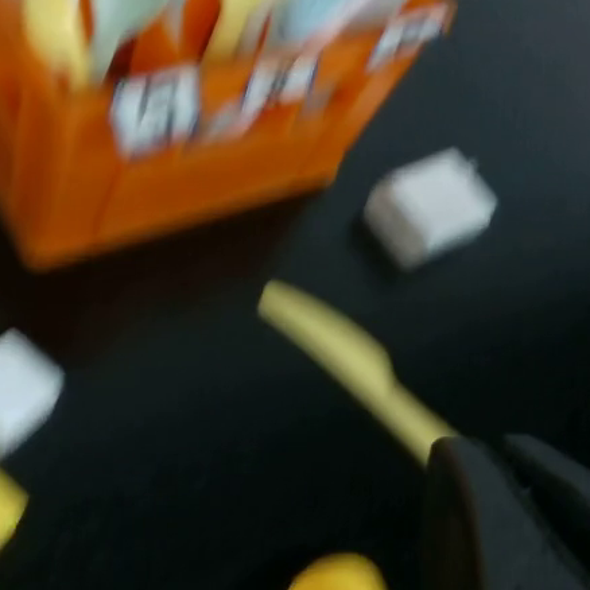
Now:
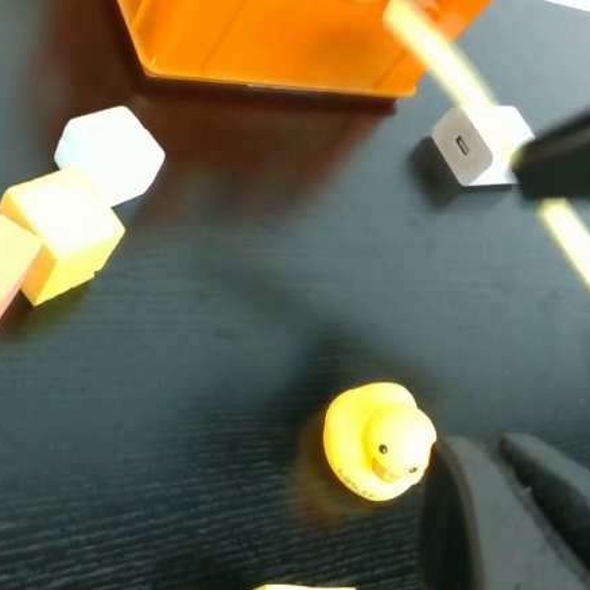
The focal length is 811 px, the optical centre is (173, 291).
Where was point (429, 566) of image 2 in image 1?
on the gripper
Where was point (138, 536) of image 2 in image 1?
out of view
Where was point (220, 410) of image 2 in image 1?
out of view
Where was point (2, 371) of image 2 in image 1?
out of view
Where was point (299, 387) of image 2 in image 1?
[253, 573]
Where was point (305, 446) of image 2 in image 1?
out of view
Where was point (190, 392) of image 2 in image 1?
out of view
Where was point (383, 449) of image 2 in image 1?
out of view
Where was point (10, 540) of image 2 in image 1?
out of view
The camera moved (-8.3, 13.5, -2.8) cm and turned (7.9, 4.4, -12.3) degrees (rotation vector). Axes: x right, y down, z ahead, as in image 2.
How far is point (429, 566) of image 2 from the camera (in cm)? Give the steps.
Match in image 1: it moves with the camera, so can't triangulate
Depth ~ 11.1 cm
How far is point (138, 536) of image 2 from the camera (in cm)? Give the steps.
Match in image 1: out of view, so can't triangulate
Depth ~ 30.4 cm
